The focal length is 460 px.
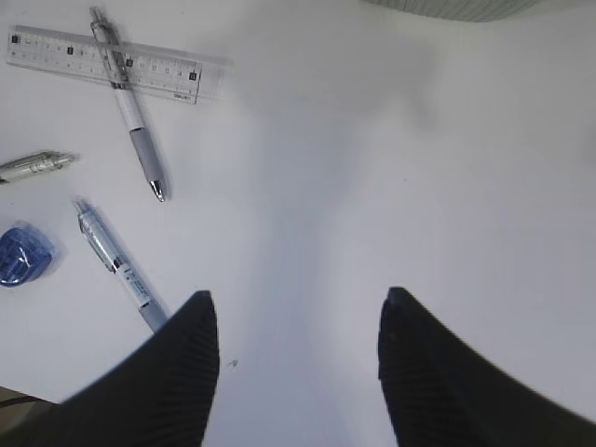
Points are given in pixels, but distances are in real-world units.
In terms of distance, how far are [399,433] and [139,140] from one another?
28.7cm

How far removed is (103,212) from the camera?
351mm

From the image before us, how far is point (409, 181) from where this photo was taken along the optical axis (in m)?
0.323

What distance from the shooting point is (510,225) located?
1.042 ft

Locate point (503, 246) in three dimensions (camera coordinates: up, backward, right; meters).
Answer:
(-0.028, -0.319, 0.141)

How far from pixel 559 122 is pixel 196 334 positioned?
0.990 feet

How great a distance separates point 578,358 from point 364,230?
0.171 metres

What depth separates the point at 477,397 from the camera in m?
0.071

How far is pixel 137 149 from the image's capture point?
33.5 cm

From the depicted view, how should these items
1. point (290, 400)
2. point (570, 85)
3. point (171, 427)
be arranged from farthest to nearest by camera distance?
point (290, 400) → point (570, 85) → point (171, 427)

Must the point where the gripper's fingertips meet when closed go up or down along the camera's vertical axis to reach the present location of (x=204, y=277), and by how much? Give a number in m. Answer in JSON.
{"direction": "down", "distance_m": 0.029}

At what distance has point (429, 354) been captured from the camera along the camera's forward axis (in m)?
0.085

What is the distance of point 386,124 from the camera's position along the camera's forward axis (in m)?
0.322

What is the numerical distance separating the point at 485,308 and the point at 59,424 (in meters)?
0.309

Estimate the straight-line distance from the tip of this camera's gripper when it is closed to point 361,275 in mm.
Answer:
217

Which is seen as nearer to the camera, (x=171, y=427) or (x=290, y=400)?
(x=171, y=427)

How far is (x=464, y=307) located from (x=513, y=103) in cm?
14.5

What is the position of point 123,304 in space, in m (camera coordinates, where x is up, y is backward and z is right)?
(-0.075, -0.354, -0.136)

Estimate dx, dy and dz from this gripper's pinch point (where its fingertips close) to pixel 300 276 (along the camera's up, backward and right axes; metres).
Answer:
(-0.026, -0.216, 0.002)

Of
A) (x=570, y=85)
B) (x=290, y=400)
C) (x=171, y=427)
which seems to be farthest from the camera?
(x=290, y=400)

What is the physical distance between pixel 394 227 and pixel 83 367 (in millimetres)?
265

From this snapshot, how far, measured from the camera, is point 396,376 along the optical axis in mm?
104

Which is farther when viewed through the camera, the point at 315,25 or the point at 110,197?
the point at 110,197

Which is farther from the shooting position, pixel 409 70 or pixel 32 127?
pixel 32 127

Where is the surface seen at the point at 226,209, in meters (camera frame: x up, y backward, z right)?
(-0.002, -0.339, -0.054)

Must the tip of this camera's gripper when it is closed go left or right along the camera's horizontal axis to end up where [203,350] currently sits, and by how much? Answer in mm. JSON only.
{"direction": "left", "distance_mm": 20}

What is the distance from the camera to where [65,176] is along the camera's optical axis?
35.2 centimetres
